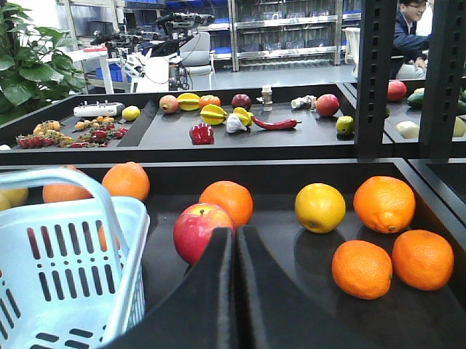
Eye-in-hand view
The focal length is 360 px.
> Picture-wise, does getting the basket at [71, 294] to the pale round fruit at [17, 196] require moving it down or up?
up
> To drag the basket at [71, 294] across to the lemon, does it go up or down in the image?
up
> Which side of the image would the lemon move toward on its way to the basket at [71, 294], the left or the right?
left
> In terms of width, is the lemon larger than 0.06 m? (yes/no)
Yes.
> For horizontal centring in the photo, must the pale round fruit at [17, 196] travel left or right?
right
> So in this shot, is the lemon right or left of the red apple?
right
> In camera depth, does carrying the basket at [71, 294] to the pale round fruit at [17, 196] take it farther from the lens or closer to the lens?
farther
